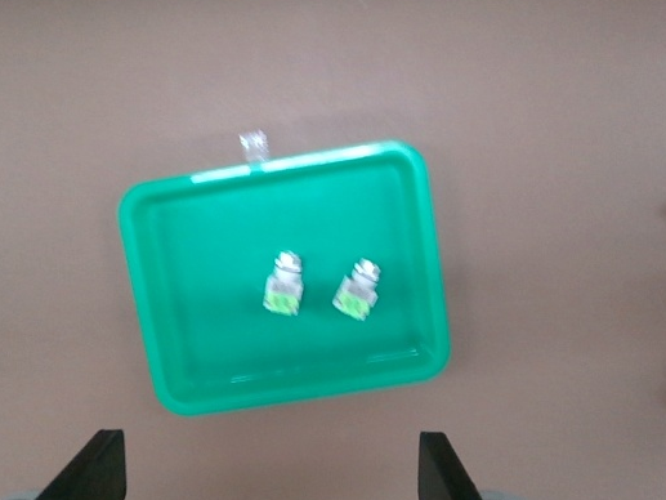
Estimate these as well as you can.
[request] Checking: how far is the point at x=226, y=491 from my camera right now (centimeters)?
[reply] 59.2
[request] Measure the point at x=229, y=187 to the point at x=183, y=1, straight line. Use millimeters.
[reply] 204
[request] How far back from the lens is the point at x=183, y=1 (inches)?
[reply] 20.8
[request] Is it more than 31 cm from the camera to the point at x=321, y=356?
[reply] yes
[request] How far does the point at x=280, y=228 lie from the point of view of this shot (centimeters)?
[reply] 55.8
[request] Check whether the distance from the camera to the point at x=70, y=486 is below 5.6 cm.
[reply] no
